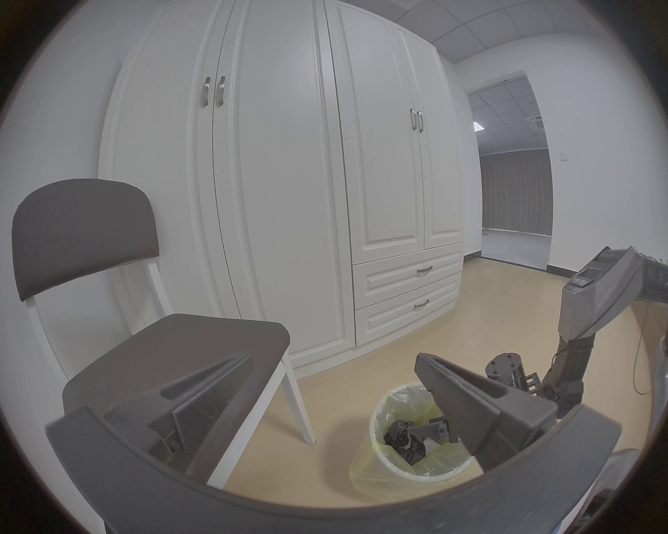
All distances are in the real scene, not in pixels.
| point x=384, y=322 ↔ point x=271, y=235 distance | 60.1 cm. |
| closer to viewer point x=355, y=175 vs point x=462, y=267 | Point x=355, y=175. |
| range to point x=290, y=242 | 53.8 cm. |
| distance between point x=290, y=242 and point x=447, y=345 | 86.1 cm. |
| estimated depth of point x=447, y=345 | 75.6 cm. |
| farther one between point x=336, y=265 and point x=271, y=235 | Point x=336, y=265. |
